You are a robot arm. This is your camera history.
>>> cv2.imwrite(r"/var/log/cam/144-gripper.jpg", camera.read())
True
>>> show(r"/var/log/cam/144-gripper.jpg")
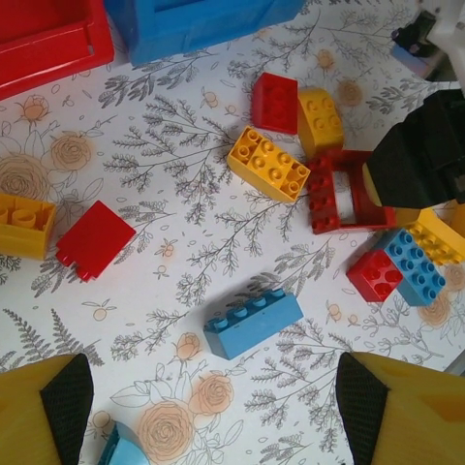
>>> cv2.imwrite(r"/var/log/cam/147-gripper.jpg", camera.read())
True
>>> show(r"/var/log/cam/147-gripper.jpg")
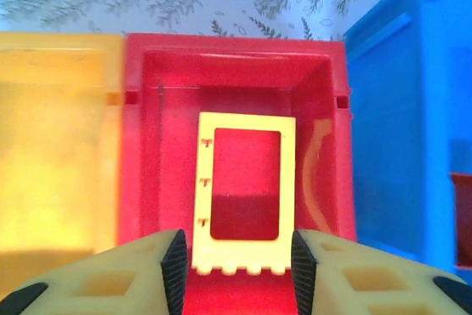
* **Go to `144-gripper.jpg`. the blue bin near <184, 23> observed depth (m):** 0.25
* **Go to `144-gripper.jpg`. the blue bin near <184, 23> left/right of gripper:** left
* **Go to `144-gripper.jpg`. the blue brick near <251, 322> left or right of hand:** right
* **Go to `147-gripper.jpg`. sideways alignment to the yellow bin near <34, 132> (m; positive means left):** +0.14
